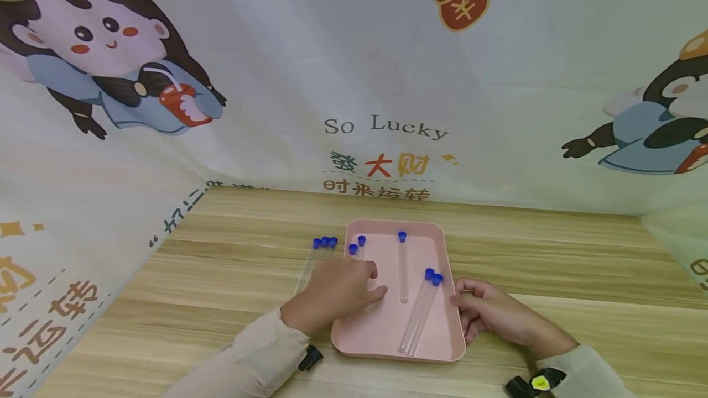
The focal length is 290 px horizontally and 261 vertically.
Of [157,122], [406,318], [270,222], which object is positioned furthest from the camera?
[270,222]

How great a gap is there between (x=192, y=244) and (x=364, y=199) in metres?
0.377

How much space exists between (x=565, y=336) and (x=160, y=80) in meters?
0.708

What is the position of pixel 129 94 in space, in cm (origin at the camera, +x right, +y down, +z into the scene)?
(-35.0, -17.3, 43.0)

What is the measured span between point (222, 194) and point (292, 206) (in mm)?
180

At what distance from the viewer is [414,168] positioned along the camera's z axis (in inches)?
22.98

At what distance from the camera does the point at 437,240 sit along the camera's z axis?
57.6 centimetres

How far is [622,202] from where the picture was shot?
0.571 metres

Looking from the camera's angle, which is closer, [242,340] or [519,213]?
[242,340]

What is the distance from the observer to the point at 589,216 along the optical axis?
0.636 metres

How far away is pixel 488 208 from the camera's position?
0.658 m

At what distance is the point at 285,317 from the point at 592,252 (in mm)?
569

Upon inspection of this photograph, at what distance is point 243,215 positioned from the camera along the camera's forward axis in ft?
2.078

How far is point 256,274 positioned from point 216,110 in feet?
1.099

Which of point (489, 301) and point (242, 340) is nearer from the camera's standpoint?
point (242, 340)

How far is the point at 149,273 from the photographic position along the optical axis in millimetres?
512

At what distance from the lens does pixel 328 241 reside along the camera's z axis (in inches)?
22.24

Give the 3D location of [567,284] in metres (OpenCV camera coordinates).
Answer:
(0.350, 0.165, 0.487)

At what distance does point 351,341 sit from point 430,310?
13.7cm

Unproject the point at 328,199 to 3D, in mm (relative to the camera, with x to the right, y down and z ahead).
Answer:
(-81, 3, 687)

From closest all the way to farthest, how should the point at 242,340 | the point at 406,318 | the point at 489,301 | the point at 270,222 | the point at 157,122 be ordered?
the point at 242,340, the point at 489,301, the point at 406,318, the point at 157,122, the point at 270,222

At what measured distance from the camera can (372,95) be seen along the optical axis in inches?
17.47

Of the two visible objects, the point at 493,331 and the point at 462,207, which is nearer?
the point at 493,331
